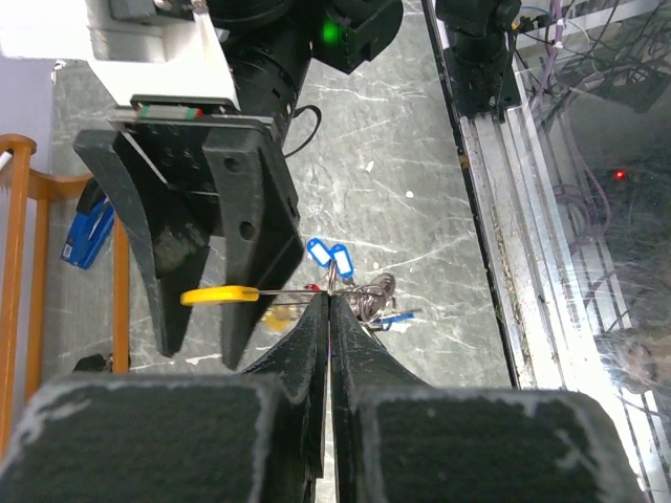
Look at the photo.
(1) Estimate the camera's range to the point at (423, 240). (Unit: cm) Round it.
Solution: 54
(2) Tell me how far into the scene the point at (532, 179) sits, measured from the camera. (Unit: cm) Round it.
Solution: 52
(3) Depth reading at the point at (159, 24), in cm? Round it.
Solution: 14
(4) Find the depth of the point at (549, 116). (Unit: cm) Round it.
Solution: 53
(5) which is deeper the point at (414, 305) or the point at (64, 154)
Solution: point at (64, 154)
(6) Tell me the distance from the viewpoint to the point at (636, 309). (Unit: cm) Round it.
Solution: 46
